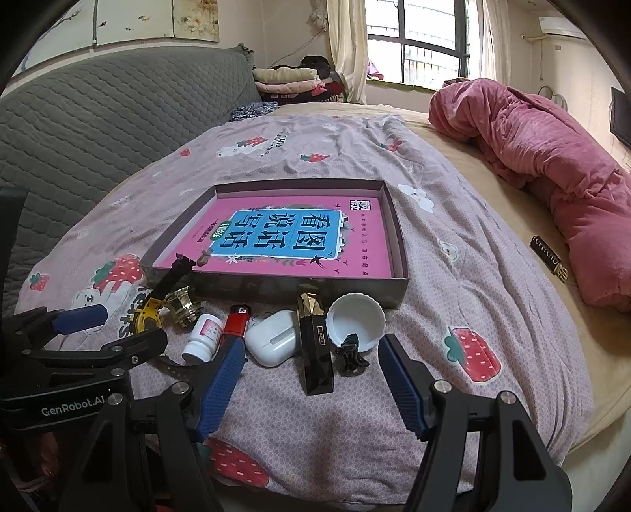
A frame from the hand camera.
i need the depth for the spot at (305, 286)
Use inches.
8.5 inches.
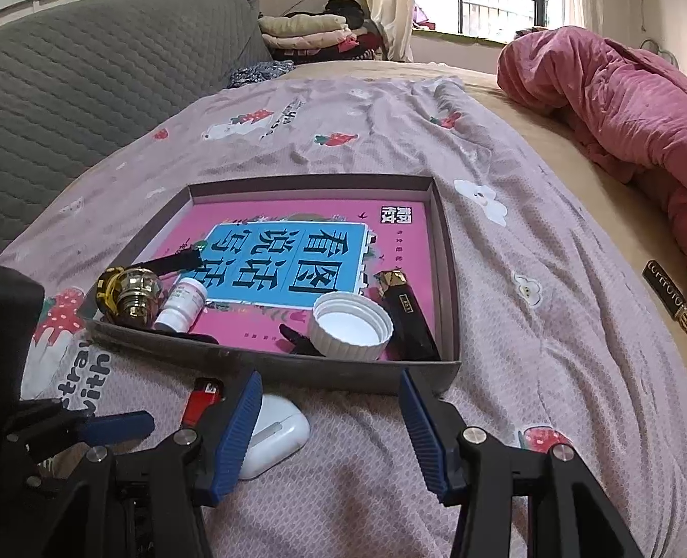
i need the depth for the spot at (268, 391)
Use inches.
7.6 inches.
